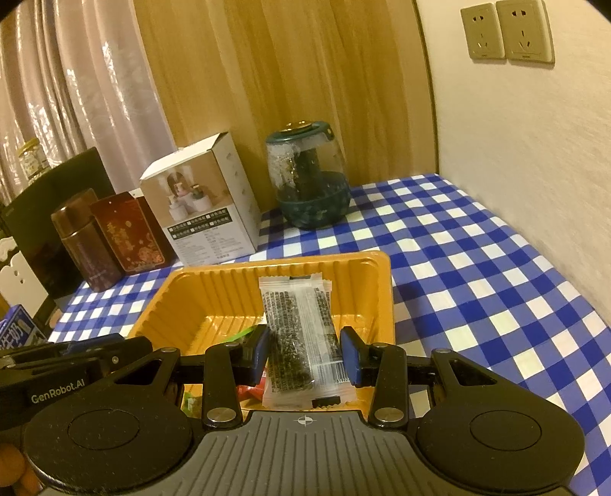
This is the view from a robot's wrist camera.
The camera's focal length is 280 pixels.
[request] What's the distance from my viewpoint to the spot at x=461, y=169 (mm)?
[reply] 463 mm.
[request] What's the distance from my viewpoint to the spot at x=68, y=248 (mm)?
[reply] 424 mm.
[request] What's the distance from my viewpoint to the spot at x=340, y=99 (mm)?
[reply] 457 mm.
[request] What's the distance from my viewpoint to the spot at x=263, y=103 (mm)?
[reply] 447 mm.
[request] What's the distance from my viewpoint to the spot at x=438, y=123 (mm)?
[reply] 487 mm.
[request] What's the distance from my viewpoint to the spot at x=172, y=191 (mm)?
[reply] 383 mm.
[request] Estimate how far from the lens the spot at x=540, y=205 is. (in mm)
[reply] 281 mm.
